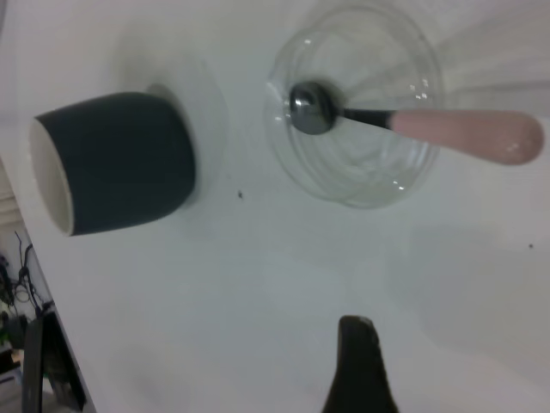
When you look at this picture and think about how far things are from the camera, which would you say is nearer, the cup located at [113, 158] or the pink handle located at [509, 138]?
The pink handle.
